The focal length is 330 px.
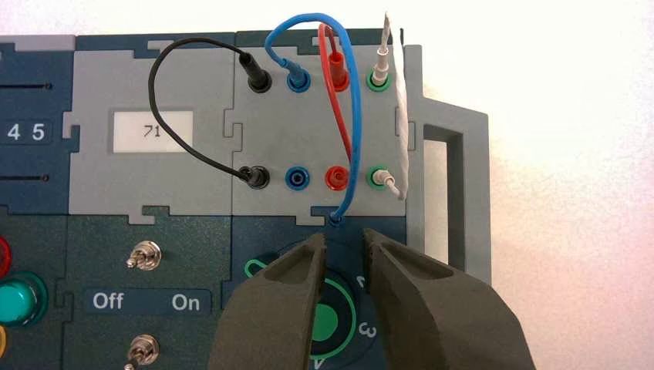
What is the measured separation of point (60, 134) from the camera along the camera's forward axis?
7.71 inches

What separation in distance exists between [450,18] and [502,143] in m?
0.110

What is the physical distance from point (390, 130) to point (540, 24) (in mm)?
182

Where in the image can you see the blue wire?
(357,115)

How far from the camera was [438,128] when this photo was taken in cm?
18.9

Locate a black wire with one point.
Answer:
(174,136)

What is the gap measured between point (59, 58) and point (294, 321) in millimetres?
227

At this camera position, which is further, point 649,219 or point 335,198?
point 649,219

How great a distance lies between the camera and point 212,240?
18.9cm

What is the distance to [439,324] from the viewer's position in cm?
7.1

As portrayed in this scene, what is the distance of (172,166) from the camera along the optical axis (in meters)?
0.193

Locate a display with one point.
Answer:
(152, 131)

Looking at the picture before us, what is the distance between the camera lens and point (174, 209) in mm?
191

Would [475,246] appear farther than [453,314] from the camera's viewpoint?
Yes

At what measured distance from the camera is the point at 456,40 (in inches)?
10.39

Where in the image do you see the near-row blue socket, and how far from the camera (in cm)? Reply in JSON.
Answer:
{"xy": [297, 177], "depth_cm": 18.8}

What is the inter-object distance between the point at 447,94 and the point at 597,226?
6.42 inches

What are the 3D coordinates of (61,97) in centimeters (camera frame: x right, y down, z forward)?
(-16.0, -5.2, 19.7)

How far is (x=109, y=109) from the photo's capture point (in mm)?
196

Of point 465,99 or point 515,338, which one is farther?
point 465,99

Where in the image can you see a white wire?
(401, 99)

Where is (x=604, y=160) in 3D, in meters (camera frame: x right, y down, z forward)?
(0.230, -0.018, 0.268)
